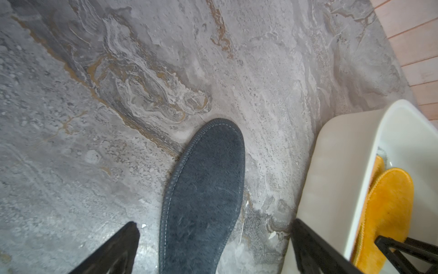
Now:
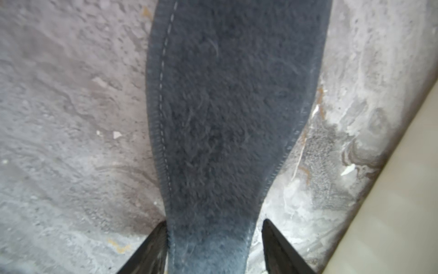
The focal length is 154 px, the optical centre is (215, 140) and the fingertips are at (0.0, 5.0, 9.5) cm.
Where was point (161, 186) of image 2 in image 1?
[160, 255]
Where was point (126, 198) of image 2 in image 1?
[140, 264]
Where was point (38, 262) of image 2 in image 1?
out of view
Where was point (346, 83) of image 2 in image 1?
[260, 189]
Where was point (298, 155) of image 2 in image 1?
[241, 229]
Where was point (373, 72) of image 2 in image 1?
[273, 183]
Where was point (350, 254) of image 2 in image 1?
out of view
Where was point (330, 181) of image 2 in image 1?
[262, 243]
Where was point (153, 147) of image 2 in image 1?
[160, 232]
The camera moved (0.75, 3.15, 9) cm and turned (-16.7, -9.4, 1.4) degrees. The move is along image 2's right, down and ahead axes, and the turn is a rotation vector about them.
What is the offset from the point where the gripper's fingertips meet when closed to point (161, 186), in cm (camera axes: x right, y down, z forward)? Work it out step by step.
Match in image 1: (160, 255)
Lens distortion: small
Without the rotation = (160, 255) rotated by (16.7, 9.4, -1.4) degrees = (195, 194)
Parallax in x = 195 − 161 = 34 px
Pixels from centre = 195 − 215 = -20 px
Depth = (focal length × move right − pixels from centre × move ahead) / parallax = (154 × 0.75 − (-20) × 9) / 34 = (115.5 − (-180)) / 34 = 295.5 / 34 = 8.7 cm
Right of the camera = (x − centre x) × depth / focal length = (161 − 215) × 8.7 / 154 = -3.1 cm
Down from the camera = (y − centre y) × depth / focal length = (186 − 140) × 8.7 / 154 = 2.6 cm
Offset = (right, down, depth) − fingertips = (-3.1, 2.6, 8.7) − (0.0, 5.0, 9.5) = (-3.1, -2.4, -0.8) cm
If I closed now, would that point be between the fingertips? no
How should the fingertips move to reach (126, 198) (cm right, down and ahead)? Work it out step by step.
Match in image 1: (140, 264)
Lens distortion: small
Without the rotation = (140, 264) rotated by (16.7, 9.4, -1.4) degrees = (180, 199)
Parallax in x = 180 − 126 = 54 px
Pixels from centre = 180 − 215 = -35 px
Depth = (focal length × move right − pixels from centre × move ahead) / parallax = (154 × 0.75 − (-35) × 9) / 54 = (115.5 − (-315)) / 54 = 430.5 / 54 = 8.0 cm
Right of the camera ≈ -4.6 cm
Down from the camera ≈ 2.8 cm
Offset = (right, down, depth) − fingertips = (-4.6, 2.8, 8.0) − (0.0, 5.0, 9.5) = (-4.6, -2.2, -1.5) cm
If I closed now, would that point be between the fingertips? no
